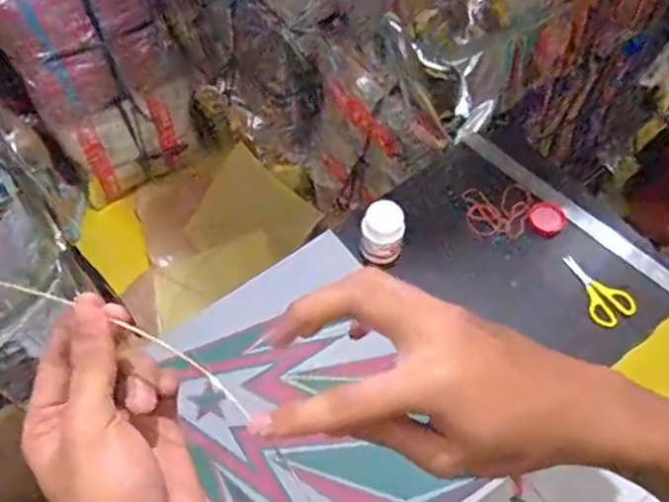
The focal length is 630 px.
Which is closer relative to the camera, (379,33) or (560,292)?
(560,292)

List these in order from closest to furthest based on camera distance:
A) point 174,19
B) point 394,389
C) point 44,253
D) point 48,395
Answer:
point 394,389
point 48,395
point 44,253
point 174,19

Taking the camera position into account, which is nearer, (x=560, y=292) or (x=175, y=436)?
(x=175, y=436)

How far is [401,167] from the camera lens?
115.6 centimetres

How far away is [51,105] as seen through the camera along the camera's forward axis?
157.2 cm

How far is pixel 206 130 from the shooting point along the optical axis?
72.81 inches

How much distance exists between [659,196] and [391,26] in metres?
0.984

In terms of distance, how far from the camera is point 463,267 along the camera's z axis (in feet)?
3.112

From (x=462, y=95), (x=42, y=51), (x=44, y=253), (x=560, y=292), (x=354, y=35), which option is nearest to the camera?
(x=44, y=253)

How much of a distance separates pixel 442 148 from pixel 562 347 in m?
0.386

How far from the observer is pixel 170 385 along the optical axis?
1.167ft

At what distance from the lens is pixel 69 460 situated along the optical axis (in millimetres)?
279

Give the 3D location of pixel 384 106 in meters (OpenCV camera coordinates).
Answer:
(0.092, -0.266, 1.150)

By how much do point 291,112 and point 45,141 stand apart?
0.670 meters

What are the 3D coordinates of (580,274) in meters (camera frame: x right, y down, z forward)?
(0.350, 0.033, 0.893)

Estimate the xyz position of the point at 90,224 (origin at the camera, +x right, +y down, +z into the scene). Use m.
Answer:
(-0.701, -0.075, 1.801)

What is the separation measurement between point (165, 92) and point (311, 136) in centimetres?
52.8

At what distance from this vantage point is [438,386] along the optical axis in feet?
0.931

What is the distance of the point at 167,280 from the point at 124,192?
1.093 feet

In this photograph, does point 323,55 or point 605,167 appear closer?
point 323,55

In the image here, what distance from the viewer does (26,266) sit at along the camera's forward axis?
0.674 metres

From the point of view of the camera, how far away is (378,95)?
1.159 meters

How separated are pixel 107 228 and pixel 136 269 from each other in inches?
5.72
